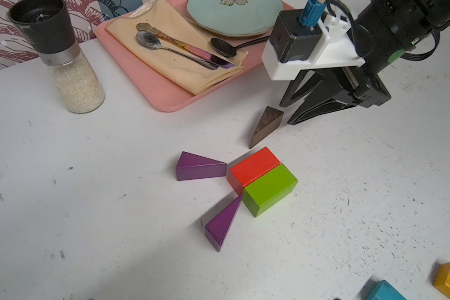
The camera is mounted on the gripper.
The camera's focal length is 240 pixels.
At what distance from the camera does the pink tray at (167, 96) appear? ~382 mm
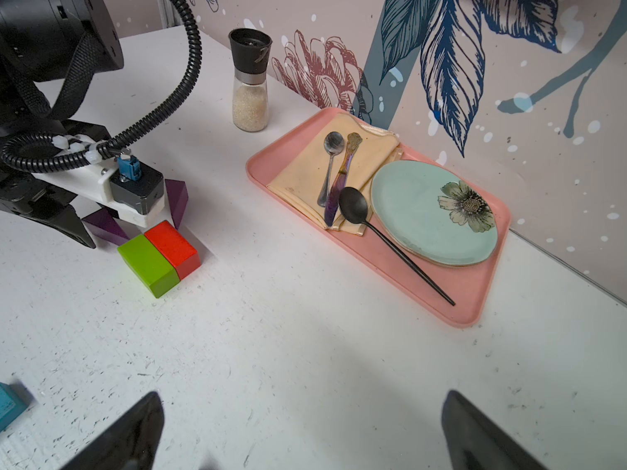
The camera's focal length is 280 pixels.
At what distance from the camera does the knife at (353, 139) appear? ~514 mm
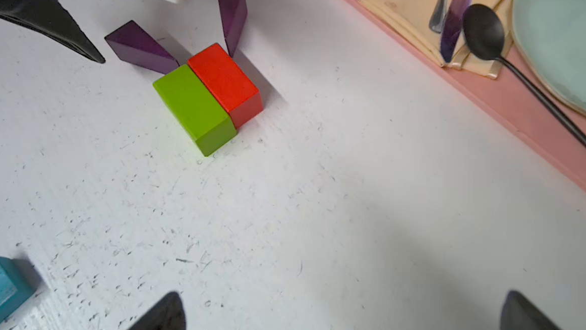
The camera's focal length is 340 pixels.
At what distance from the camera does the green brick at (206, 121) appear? ~251 mm
